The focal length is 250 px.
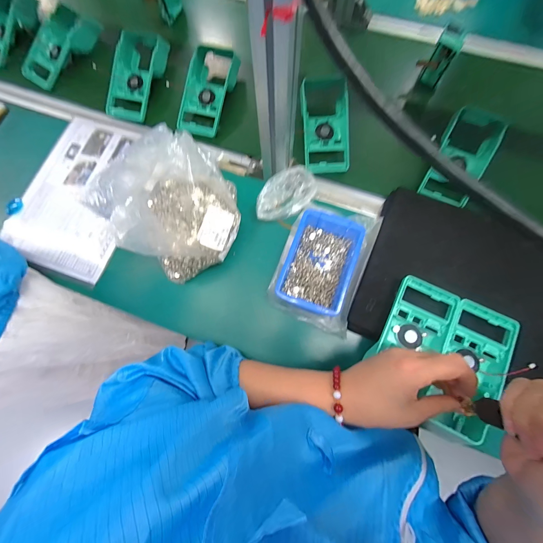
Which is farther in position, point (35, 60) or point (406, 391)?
point (35, 60)

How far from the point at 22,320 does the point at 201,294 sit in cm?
27.4

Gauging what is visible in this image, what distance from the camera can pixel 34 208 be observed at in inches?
18.13

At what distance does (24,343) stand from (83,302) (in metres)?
0.094

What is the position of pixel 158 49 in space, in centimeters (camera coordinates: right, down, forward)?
(-22.5, -44.4, 50.2)

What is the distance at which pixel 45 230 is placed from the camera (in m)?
0.452

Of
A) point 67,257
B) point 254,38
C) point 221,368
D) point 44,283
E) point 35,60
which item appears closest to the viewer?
point 254,38

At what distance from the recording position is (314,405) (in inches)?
10.65

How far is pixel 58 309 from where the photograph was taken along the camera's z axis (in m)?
0.397

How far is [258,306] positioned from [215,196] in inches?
10.67

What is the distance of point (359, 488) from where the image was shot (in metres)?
0.208

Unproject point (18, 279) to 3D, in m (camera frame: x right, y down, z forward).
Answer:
(-0.346, 0.011, 0.345)

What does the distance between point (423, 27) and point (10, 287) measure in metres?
0.842

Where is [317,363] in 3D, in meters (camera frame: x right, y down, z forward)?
(0.098, 0.194, 0.534)

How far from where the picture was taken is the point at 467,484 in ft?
0.892

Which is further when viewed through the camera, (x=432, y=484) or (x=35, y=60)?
(x=35, y=60)

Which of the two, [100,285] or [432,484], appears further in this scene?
[100,285]

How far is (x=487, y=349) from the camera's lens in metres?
0.343

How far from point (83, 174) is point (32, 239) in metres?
0.148

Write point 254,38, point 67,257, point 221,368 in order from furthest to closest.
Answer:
point 67,257 > point 221,368 > point 254,38

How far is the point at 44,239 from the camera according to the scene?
0.451 metres

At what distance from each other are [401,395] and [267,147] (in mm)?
358

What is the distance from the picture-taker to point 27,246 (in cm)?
44.8
